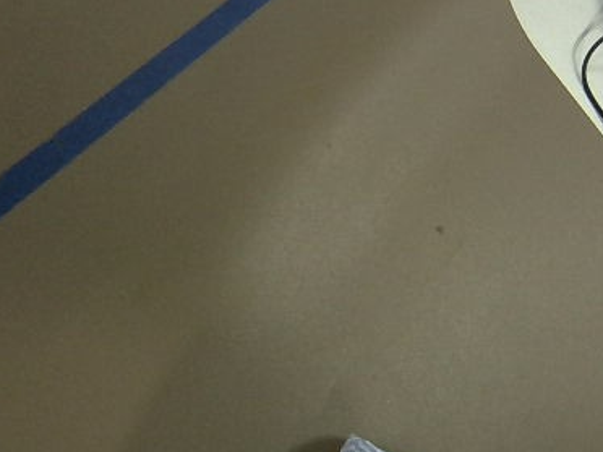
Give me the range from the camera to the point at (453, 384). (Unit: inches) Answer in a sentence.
The point at (453, 384) lies at roughly 11.8 inches from the camera.
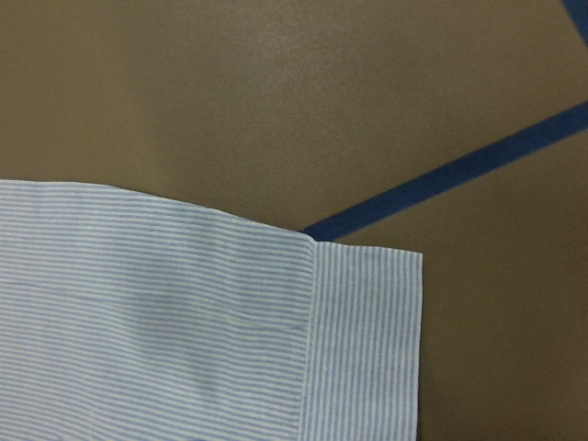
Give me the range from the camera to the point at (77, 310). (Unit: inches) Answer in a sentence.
The point at (77, 310) lies at roughly 7.9 inches from the camera.
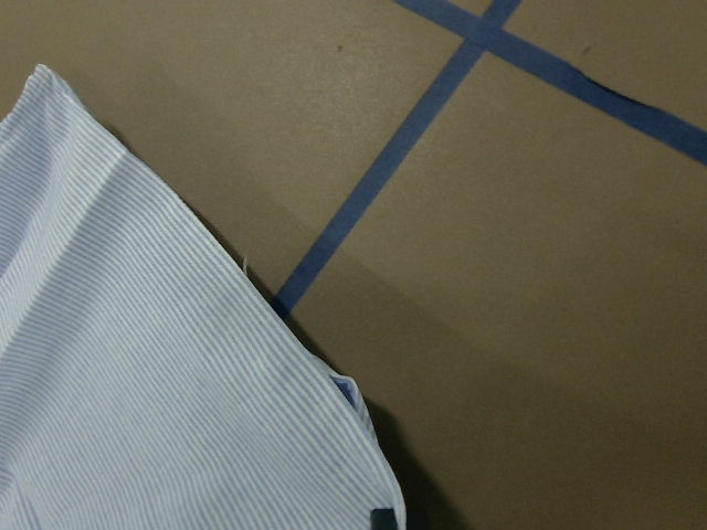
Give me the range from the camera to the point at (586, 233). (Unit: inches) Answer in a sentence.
The point at (586, 233) lies at roughly 7.1 inches from the camera.
